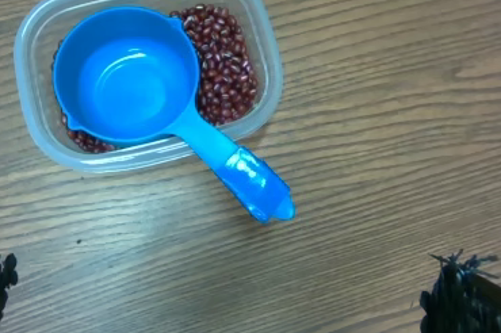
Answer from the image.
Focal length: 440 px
fingertips to the glossy blue scoop at (123, 75) along approach axis - 0.221 m.
the glossy blue scoop at (123, 75) lateral offset from jaws - Left by 0.069 m.
